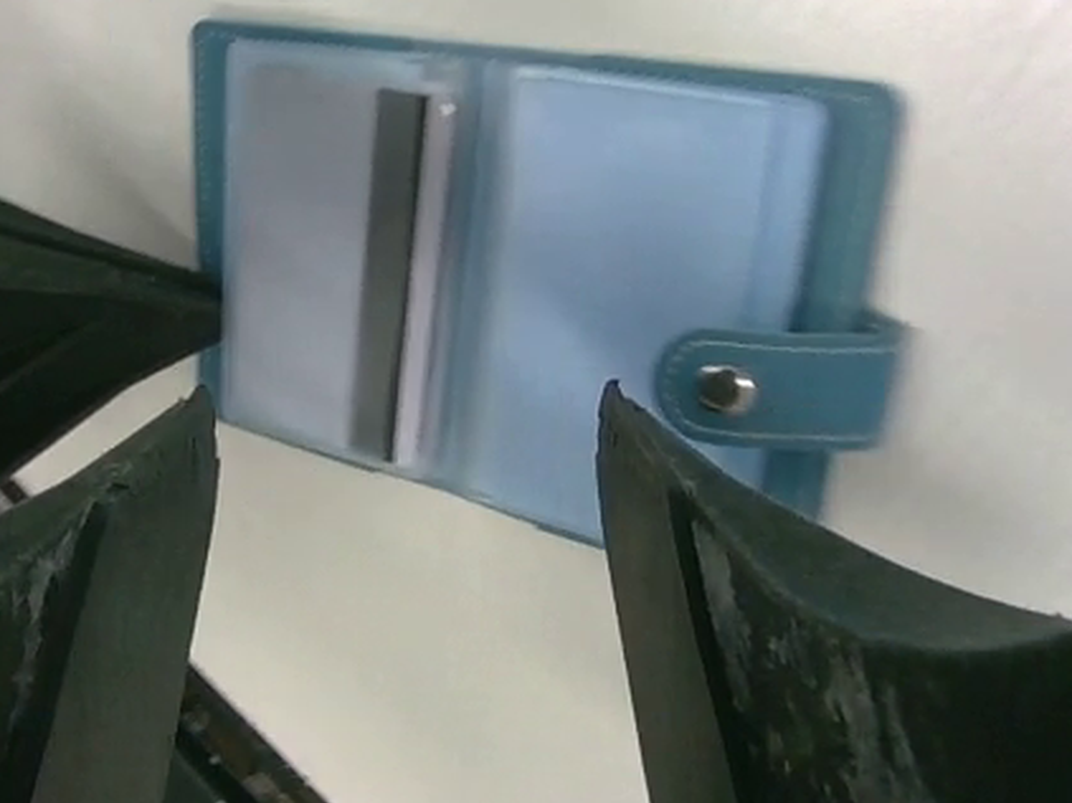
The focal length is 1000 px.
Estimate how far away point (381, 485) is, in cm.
25.1
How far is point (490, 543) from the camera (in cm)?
23.9
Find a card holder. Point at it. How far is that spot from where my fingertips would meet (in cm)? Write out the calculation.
Where the fingertips would meet: at (404, 423), depth ≈ 14.9 cm
Card holder: at (457, 236), depth ≈ 22.5 cm
Ahead = object depth − fingertip depth = 22.5 − 14.9 = 7.6 cm
Right of the fingertips ≈ 0.9 cm
Down from the fingertips ≈ -3.2 cm
Total distance = √(ahead² + right² + down²) = √(7.6² + 0.9² + (-3.2)²) = 8.3 cm
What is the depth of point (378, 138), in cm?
22.7
